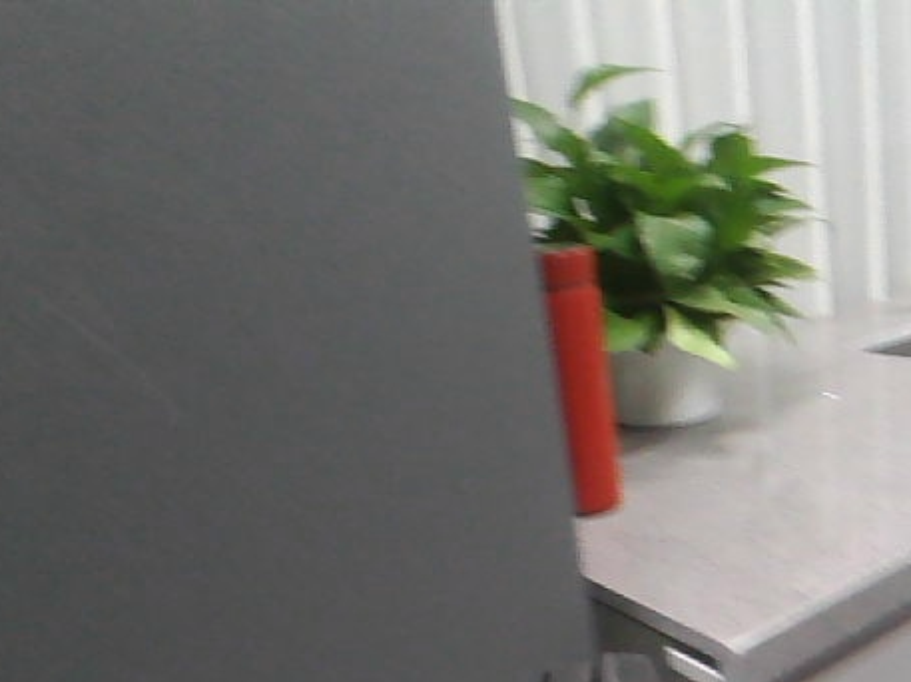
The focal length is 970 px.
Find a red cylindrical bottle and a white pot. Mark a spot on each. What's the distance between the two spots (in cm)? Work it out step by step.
Red cylindrical bottle: at (583, 381), depth ~ 83.5 cm
White pot: at (666, 389), depth ~ 109.3 cm
Offset across the image ~ 9.0 cm
Depth offset = 109.3 - 83.5 = 25.8 cm
Distance = sqrt(offset across the image**2 + depth offset**2) = sqrt(9.0**2 + 25.8**2) = 27.3 cm
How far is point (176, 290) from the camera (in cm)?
38.8
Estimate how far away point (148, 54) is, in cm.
37.2
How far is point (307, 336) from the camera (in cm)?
42.6
